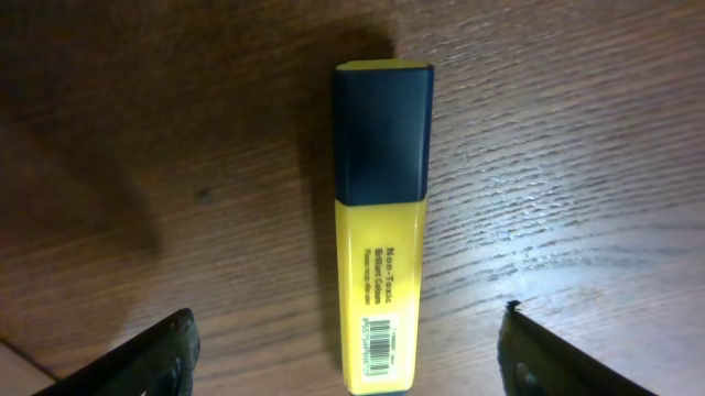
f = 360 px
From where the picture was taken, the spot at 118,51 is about 91 millimetres away.
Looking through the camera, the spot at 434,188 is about 113 millimetres away.
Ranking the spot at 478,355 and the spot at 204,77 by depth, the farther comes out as the spot at 478,355.
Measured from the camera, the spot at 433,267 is 124 millimetres away.
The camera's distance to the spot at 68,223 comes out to 108 millimetres.
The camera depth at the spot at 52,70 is 91 millimetres.
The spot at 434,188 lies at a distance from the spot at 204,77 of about 74 millimetres.
